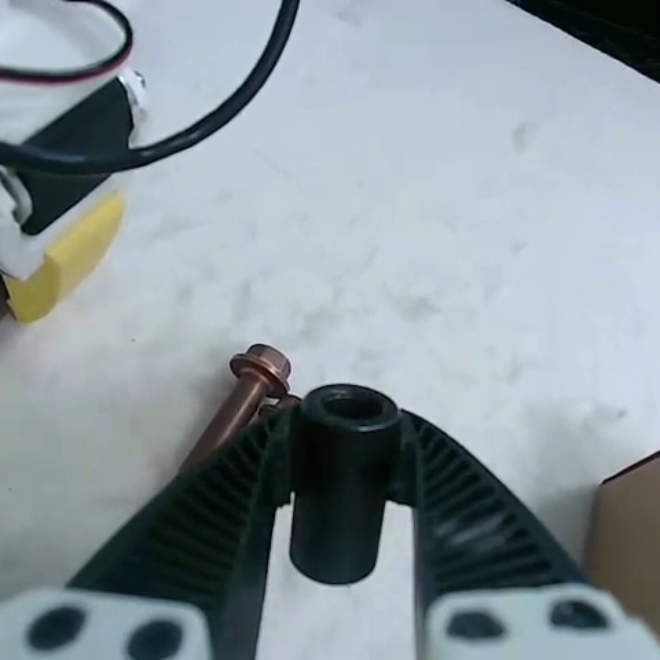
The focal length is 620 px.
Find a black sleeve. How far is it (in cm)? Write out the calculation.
Pixel: (341, 512)
Opposite edges: (347, 584), (353, 386)
Apparent size = √((353 - 347)² + (584 - 386)²) = 198 px
Real size ≈ 4.3 cm
Distance from the camera = focal length × real size / apparent size = 620 × 4.3 / 198 = 13.5 cm
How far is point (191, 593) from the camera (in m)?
0.08
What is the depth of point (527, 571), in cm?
8.6
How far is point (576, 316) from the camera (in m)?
0.26
